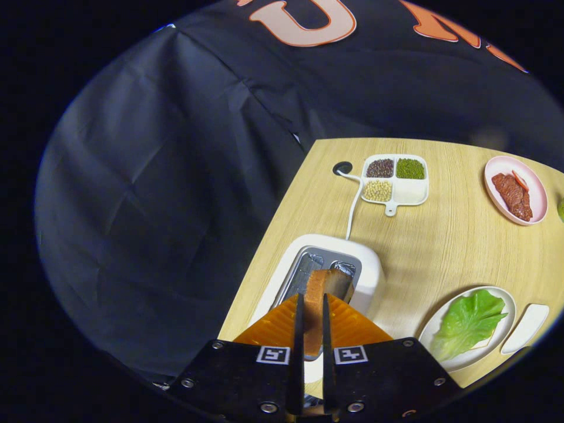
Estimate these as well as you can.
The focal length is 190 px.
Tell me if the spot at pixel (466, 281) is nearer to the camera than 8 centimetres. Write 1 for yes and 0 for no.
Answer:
0
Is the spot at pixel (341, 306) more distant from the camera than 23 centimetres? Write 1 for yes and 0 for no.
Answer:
0
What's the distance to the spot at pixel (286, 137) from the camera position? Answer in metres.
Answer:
0.843 metres
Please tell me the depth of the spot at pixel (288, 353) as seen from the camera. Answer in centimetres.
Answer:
6.1 centimetres
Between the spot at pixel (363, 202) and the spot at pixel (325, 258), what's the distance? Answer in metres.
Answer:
0.256 metres
